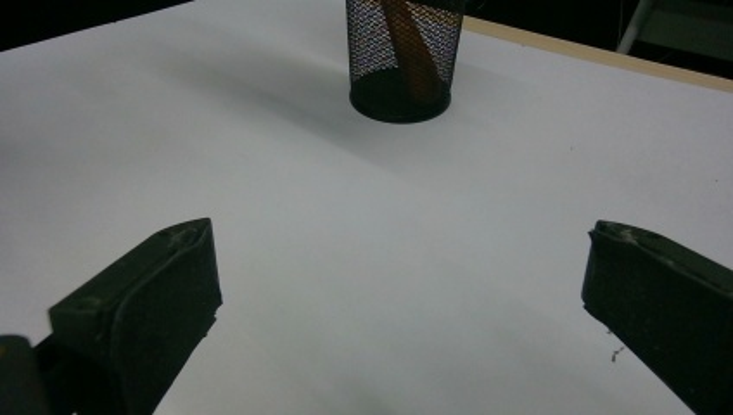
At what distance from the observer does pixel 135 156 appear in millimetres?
261

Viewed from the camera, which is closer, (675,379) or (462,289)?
(675,379)

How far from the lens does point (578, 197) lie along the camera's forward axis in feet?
0.735

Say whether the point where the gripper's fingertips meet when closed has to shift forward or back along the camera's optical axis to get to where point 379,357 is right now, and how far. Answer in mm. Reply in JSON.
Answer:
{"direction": "forward", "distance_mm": 46}

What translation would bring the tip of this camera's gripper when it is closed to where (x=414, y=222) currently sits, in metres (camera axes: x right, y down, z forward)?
(0.018, 0.002, 0.101)

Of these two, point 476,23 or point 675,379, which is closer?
point 675,379

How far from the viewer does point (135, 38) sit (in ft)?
1.337

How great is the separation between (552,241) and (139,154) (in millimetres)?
271

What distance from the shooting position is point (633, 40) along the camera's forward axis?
4.348 feet

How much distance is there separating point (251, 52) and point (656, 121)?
1.180ft

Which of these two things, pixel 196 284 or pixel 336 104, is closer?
pixel 196 284

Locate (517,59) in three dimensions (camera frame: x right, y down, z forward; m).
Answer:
(0.146, -0.141, 0.359)

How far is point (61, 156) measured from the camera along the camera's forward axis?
262 mm

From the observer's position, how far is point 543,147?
0.259 meters

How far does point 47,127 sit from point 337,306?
28.1cm

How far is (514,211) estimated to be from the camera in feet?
0.713

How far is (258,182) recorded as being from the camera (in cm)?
23.9

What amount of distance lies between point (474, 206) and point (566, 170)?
7.3cm

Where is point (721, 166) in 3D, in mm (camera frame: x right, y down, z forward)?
(230, -26, 242)

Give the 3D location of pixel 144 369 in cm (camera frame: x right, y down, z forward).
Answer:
(-3.6, 2.7, 6.1)

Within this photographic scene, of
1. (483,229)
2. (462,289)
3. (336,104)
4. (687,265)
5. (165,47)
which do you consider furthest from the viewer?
(165,47)

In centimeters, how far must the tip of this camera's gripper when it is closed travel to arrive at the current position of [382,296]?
7.6

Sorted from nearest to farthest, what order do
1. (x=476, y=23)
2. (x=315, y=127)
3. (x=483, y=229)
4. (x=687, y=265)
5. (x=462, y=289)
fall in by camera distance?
1. (x=687, y=265)
2. (x=462, y=289)
3. (x=483, y=229)
4. (x=315, y=127)
5. (x=476, y=23)

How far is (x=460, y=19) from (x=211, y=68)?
0.767 feet

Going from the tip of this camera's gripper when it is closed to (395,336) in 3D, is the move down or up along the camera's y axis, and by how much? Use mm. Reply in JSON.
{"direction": "down", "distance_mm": 51}

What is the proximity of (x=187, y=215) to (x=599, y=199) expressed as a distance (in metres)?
0.244

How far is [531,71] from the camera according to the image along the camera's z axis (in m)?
0.341
